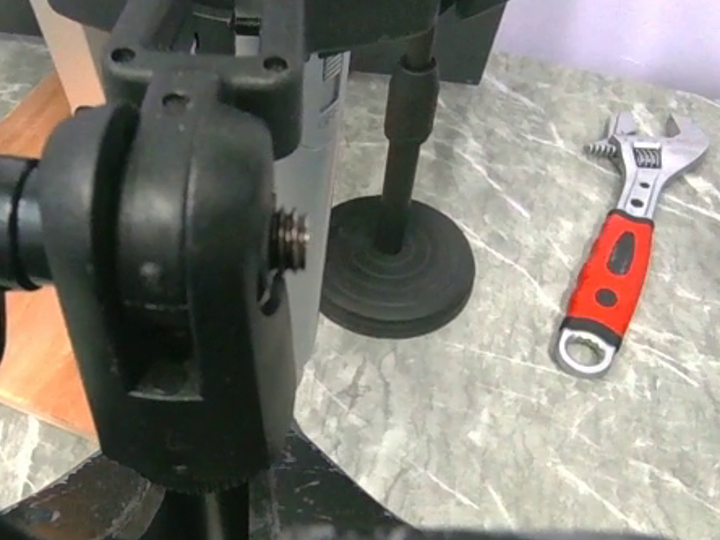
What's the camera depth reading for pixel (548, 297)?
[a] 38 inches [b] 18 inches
[b] 18 inches

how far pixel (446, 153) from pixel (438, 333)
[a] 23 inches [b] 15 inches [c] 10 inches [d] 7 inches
[d] 7 inches

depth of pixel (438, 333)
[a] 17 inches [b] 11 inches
[a] 17 inches

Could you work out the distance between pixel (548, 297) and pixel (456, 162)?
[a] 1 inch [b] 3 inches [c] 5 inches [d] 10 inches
[c] 5 inches

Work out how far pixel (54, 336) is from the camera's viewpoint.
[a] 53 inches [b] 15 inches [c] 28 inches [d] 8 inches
[b] 15 inches

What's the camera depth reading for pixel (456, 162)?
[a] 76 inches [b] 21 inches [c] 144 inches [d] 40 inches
[b] 21 inches

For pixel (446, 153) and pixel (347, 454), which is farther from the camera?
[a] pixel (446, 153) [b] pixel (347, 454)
[a] pixel (446, 153)

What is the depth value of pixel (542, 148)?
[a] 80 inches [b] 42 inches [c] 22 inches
[c] 22 inches

